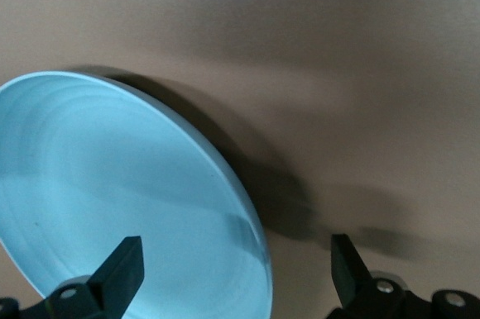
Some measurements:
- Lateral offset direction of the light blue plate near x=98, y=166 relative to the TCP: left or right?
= left
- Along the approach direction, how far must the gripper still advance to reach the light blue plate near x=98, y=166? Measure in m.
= 0.036
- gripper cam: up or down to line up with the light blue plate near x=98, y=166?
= up
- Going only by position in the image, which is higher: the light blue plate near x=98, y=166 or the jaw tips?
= the light blue plate near x=98, y=166
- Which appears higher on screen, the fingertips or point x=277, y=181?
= point x=277, y=181
